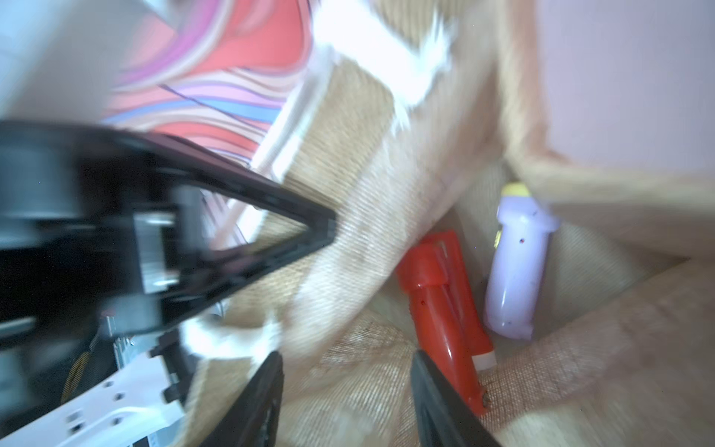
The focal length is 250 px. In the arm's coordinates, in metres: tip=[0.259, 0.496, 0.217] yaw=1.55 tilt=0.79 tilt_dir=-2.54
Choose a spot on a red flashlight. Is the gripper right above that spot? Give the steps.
Red flashlight: at (445, 310)
Where the gripper would land: (429, 312)
Gap right in the picture ≈ 0.012 m
Gap up in the picture ≈ 0.002 m
Picture right, in the arm's axes = (cos(yaw), sin(yaw)) = (cos(1.55), sin(1.55)) = (0.021, 1.000)
Picture up, in the arm's axes = (-sin(yaw), cos(yaw)) = (-1.000, 0.021)
Move = gap right · picture right + gap up · picture up = 0.012 · (0.021, 1.000) + 0.002 · (-1.000, 0.021) = (-0.002, 0.012) m
New position = tip + move = (0.259, 0.496) + (-0.002, 0.012) = (0.257, 0.508) m
Length of the move = √((-0.002)² + 0.012²) = 0.012 m
Lined up (within 0.02 m)? 0.012 < 0.02, so yes
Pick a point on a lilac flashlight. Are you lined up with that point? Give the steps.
Lilac flashlight: at (514, 270)
Where the gripper would land: (429, 312)
Gap right in the picture ≈ 0.063 m
Gap up in the picture ≈ 0.031 m
Picture right, in the arm's axes = (cos(yaw), sin(yaw)) = (cos(1.55), sin(1.55)) = (0.021, 1.000)
Picture up, in the arm's axes = (-sin(yaw), cos(yaw)) = (-1.000, 0.021)
Move = gap right · picture right + gap up · picture up = 0.063 · (0.021, 1.000) + 0.031 · (-1.000, 0.021) = (-0.030, 0.064) m
New position = tip + move = (0.259, 0.496) + (-0.030, 0.064) = (0.229, 0.560) m
Length of the move = √((-0.030)² + 0.064²) = 0.071 m
Lined up (within 0.02 m)? 0.071 ≥ 0.02, so no
